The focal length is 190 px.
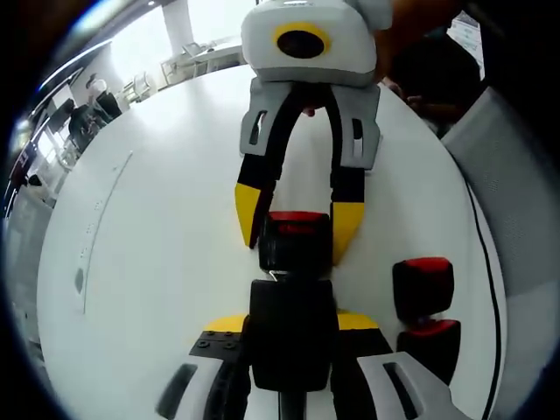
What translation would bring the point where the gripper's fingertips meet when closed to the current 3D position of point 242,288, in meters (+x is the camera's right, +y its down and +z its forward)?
(-0.039, -0.009, 0.018)

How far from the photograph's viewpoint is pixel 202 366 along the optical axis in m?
0.050

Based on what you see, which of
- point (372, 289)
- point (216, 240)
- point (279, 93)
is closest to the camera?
point (279, 93)

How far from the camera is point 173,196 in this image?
17.9cm

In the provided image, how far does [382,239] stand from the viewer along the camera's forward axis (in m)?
0.147

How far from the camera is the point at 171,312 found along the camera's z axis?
4.85 inches

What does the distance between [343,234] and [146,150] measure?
1.098 feet

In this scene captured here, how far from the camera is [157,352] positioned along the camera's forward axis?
0.104 m

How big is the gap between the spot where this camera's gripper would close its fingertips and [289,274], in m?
0.026

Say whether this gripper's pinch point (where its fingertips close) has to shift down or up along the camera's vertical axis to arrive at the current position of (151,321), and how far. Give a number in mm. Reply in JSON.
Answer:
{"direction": "down", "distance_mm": 31}

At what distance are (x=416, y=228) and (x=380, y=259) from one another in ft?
0.179

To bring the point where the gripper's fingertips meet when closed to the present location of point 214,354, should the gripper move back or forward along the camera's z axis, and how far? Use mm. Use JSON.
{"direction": "back", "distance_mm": 55}

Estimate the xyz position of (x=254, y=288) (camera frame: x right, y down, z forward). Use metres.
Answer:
(-0.020, 0.037, 0.102)

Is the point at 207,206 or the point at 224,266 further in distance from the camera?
the point at 207,206

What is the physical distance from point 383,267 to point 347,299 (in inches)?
1.61

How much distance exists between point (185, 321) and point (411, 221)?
0.223 metres

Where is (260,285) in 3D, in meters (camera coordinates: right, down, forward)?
(-0.017, 0.035, 0.102)

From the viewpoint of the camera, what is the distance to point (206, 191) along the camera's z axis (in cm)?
17.8

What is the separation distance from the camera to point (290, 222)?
0.125 m

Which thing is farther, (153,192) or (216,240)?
(153,192)

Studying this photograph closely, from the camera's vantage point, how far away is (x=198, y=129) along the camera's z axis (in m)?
0.240

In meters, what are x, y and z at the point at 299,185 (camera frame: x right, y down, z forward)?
(0.010, -0.037, 0.175)

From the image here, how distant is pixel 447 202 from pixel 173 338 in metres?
0.318

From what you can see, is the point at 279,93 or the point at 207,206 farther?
the point at 207,206

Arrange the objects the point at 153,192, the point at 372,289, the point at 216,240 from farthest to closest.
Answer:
1. the point at 153,192
2. the point at 216,240
3. the point at 372,289

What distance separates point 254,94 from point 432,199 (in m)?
0.208

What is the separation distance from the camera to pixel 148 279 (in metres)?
0.136
